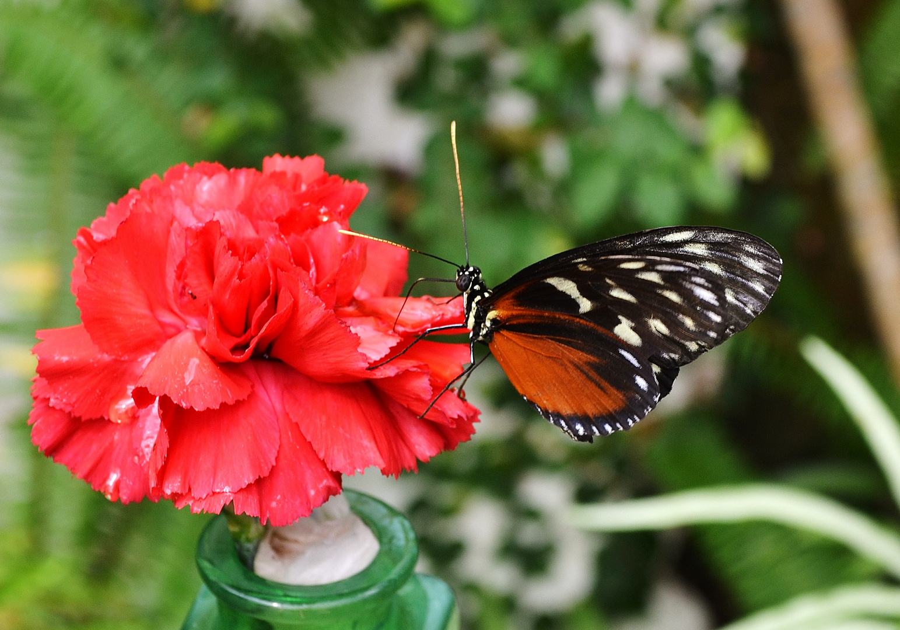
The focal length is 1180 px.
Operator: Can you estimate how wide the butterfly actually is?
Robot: About 65 mm.
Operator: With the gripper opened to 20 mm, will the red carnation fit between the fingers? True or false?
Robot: False.
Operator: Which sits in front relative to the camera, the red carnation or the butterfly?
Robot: The red carnation.
